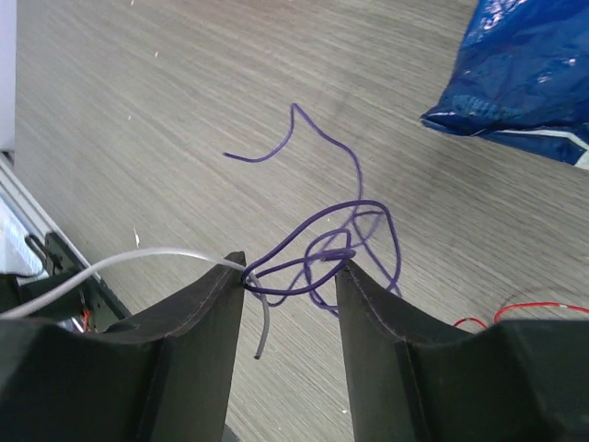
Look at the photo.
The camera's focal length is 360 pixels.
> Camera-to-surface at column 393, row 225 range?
around 220 mm
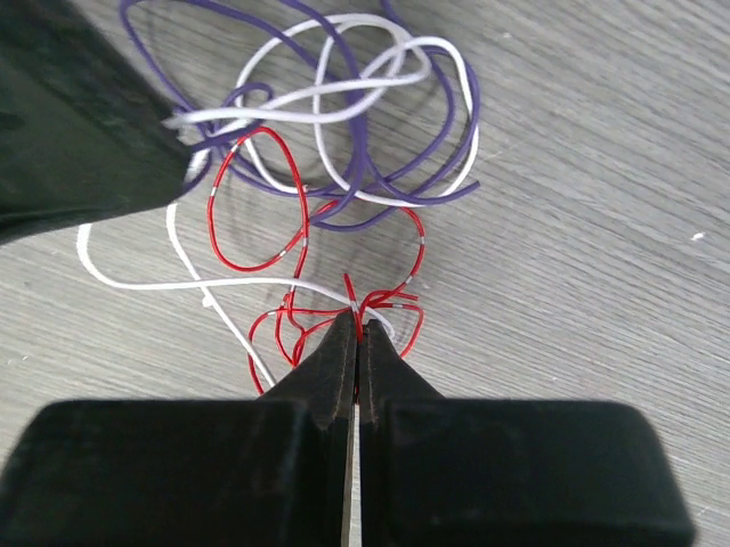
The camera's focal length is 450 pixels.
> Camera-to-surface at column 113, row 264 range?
around 163 mm
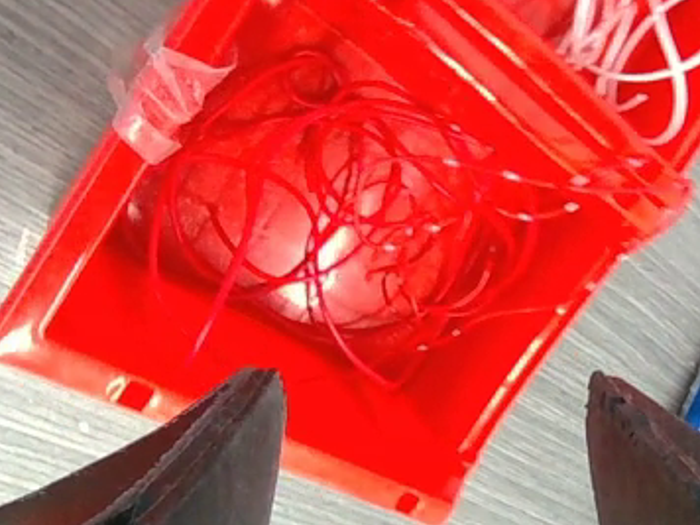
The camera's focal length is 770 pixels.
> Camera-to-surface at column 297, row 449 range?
around 209 mm
